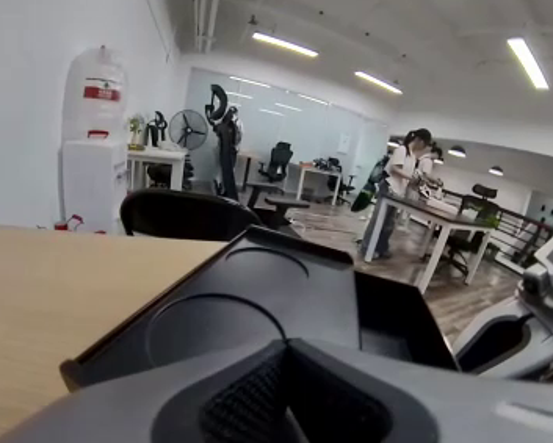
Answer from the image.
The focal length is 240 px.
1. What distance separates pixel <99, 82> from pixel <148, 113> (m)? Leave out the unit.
1.84
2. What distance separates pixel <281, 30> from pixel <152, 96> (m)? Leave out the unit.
2.83
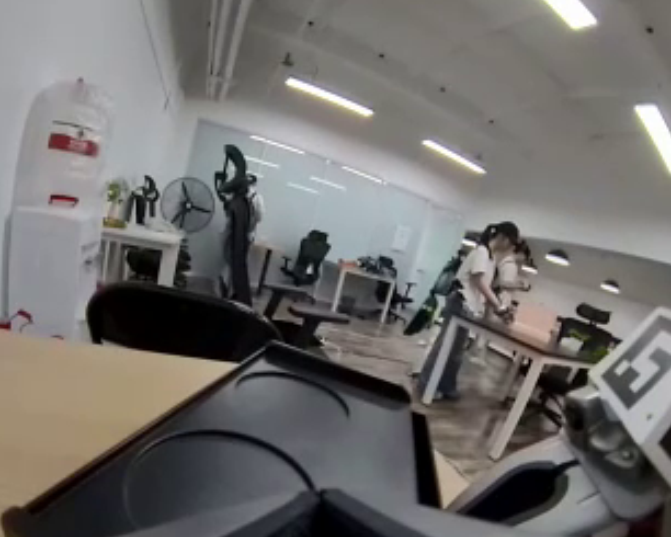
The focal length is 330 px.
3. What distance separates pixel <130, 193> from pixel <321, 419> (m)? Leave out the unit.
3.04
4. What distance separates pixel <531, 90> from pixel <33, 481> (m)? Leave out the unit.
4.77
